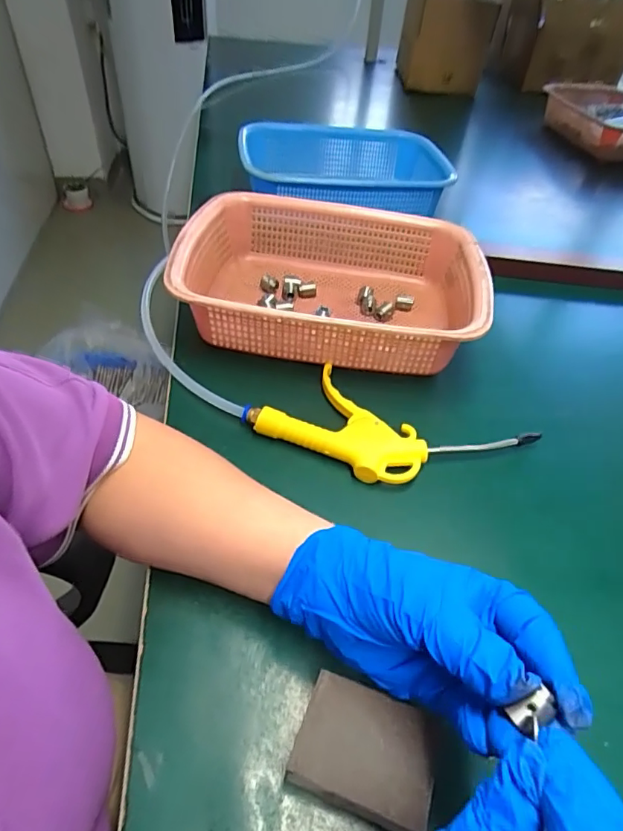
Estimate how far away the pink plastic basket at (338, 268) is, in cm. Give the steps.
Endpoints: (167, 260), (493, 309)
Physical span ≈ 33.9 cm
Apparent span = √((493 − 167)² + (309 − 260)²) = 330 px
Focal length ≈ 510 px
Depth = focal length × physical span ÷ apparent span = 510 × 33.9 ÷ 330 = 52.4 cm
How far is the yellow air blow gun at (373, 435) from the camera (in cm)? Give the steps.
Endpoints: (244, 413), (539, 437)
Physical span ≈ 24.9 cm
Apparent span = √((539 − 244)² + (437 − 413)²) = 296 px
Depth = focal length × physical span ÷ apparent span = 510 × 24.9 ÷ 296 = 42.9 cm
